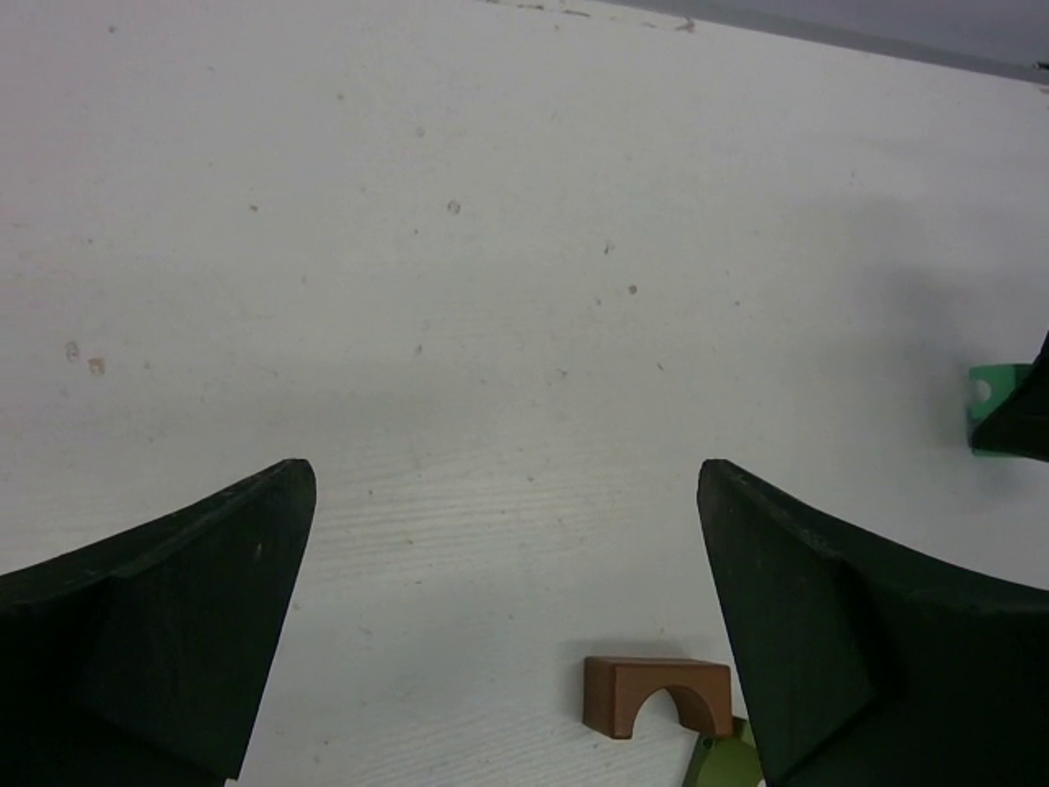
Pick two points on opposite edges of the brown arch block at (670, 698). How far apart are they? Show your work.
True size ≈ 6.6 cm
Edges: (584, 698), (730, 698)
Size in the image = 730 − 584 = 146 px
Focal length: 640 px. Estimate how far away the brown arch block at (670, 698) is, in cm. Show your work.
Depth = focal length × true size ÷ size in the image = 640 × 6.6 ÷ 146 = 28.9 cm
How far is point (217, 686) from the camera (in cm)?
10.4
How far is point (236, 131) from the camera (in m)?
0.309
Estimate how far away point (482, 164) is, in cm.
35.1
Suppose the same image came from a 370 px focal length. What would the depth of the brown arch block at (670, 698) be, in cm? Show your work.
Depth = focal length × true size ÷ size in the image = 370 × 6.6 ÷ 146 = 16.7 cm
